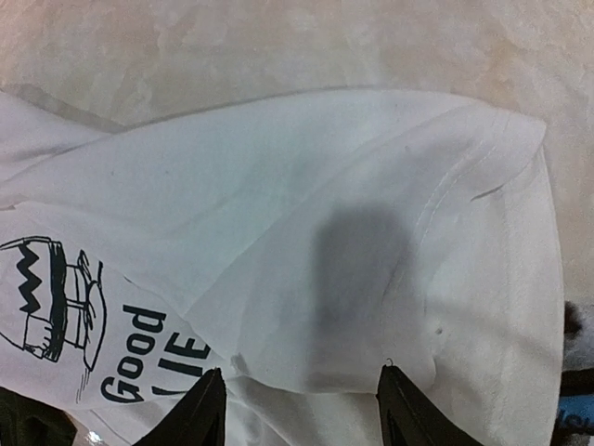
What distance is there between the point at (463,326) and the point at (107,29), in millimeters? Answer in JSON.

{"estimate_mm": 276}

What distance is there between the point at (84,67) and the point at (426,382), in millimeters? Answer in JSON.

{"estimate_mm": 272}

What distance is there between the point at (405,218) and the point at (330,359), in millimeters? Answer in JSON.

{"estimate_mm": 69}

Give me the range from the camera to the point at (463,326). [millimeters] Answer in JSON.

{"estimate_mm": 138}

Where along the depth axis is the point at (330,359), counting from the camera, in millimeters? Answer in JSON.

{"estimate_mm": 125}

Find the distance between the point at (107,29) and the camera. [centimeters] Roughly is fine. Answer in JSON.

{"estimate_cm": 16}

